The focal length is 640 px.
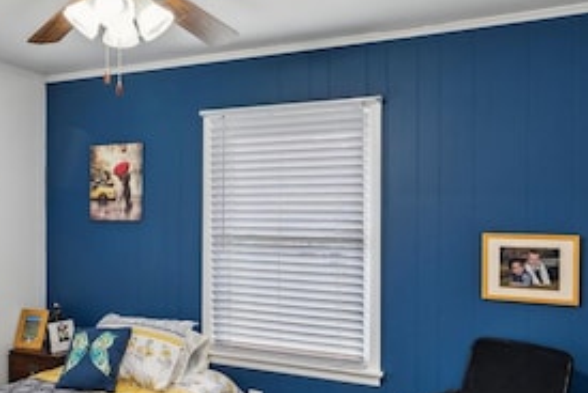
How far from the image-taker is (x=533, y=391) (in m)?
2.87

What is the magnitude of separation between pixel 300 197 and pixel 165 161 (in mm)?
912

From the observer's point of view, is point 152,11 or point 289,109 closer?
point 152,11

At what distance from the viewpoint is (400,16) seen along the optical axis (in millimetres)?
3171

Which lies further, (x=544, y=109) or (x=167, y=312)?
(x=167, y=312)

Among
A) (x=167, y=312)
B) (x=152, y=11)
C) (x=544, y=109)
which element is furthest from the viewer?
(x=167, y=312)

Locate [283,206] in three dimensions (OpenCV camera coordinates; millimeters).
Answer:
(-80, 60, 3608)

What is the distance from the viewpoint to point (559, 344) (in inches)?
121

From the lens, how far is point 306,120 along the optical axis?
3561 mm

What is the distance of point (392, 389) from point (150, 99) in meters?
2.22

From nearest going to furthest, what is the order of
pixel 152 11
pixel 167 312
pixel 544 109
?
pixel 152 11 → pixel 544 109 → pixel 167 312

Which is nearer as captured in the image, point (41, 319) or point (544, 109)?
point (544, 109)

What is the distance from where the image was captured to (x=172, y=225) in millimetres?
3861

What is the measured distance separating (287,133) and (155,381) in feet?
5.03

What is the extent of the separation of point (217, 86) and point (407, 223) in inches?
53.5

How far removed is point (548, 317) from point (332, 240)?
109cm

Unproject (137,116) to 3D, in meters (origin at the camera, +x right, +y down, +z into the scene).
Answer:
(-1.01, -0.51, 3.97)

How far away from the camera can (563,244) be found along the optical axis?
308 centimetres

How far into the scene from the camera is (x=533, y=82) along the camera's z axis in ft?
10.4

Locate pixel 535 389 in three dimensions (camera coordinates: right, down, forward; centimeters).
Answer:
(102, 84, 287)

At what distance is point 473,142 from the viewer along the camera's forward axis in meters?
3.26

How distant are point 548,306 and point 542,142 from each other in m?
0.76

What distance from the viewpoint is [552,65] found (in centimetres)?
314
